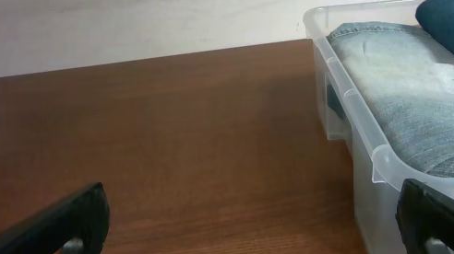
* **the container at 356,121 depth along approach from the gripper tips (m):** 0.091
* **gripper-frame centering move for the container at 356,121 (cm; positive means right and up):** 6.4, -2.9
